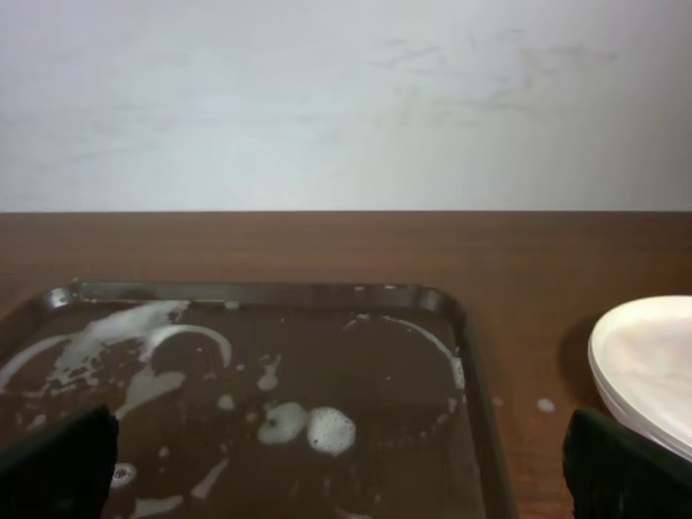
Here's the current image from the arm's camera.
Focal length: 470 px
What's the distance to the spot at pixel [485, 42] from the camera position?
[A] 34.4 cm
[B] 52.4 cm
B
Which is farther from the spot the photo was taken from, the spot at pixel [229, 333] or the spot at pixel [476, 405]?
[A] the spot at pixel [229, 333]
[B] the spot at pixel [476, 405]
A
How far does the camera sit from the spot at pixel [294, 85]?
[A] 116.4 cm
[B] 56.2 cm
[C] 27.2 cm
B
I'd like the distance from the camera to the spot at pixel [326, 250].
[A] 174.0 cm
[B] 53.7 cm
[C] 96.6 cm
B
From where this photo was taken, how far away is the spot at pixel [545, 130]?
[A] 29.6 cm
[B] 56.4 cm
B
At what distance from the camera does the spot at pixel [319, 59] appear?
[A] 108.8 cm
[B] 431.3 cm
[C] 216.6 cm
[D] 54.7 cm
D
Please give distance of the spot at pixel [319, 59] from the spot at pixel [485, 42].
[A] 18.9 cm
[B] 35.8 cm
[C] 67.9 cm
A
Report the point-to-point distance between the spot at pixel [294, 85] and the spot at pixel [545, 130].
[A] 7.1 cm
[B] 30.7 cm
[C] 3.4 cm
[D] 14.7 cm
B
